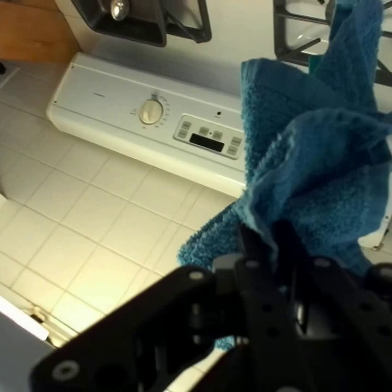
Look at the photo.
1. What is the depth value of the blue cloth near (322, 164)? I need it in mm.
161
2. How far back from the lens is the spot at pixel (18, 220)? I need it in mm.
923
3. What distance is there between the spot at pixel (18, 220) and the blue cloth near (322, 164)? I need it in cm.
89.3
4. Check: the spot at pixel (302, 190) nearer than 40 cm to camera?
Yes.
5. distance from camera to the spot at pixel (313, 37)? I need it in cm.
72.4
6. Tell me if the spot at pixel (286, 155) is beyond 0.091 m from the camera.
Yes.
